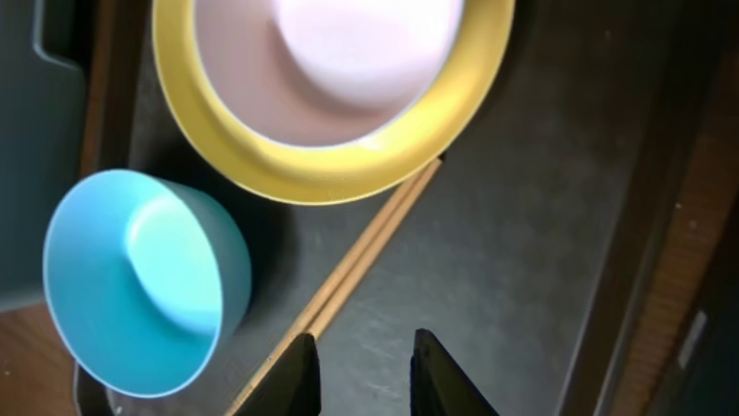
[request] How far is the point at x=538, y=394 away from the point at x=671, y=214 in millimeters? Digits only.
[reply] 100
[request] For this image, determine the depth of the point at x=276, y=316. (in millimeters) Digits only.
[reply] 260
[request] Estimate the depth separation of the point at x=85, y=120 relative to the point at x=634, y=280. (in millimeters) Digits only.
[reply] 90
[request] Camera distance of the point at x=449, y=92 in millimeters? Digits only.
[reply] 207
